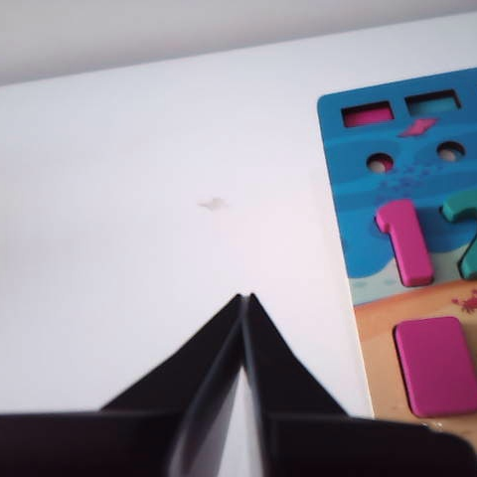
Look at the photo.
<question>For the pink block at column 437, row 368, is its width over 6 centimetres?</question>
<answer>no</answer>
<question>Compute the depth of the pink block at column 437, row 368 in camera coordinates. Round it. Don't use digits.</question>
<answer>eighteen centimetres</answer>
